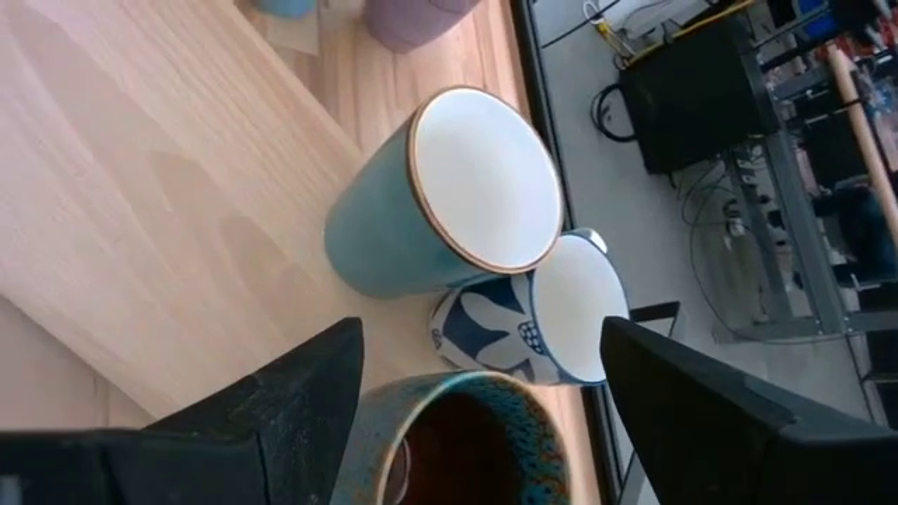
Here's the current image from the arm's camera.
Operator: Assuming identical actual sizes, which would cover more pixels: the lilac ribbed mug seen at <407, 21> or the blue-patterned mug seen at <515, 324>?
Robot: The blue-patterned mug.
Operator: Scanning upward from the bottom edge of the image, which of the grey-blue mug seen at <444, 216> or the blue-patterned mug seen at <515, 324> do you hit last?
Robot: The grey-blue mug.
